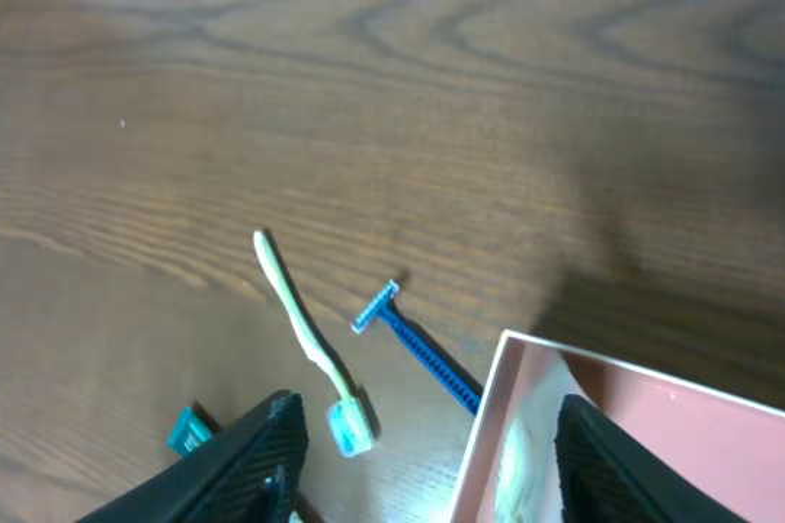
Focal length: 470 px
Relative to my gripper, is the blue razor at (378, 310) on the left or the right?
Left.
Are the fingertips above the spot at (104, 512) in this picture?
Yes.
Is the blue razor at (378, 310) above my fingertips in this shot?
Yes.
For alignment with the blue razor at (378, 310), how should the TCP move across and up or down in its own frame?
0.034 m to the left and 0.101 m down.
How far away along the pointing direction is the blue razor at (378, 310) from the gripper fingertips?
0.219 m.
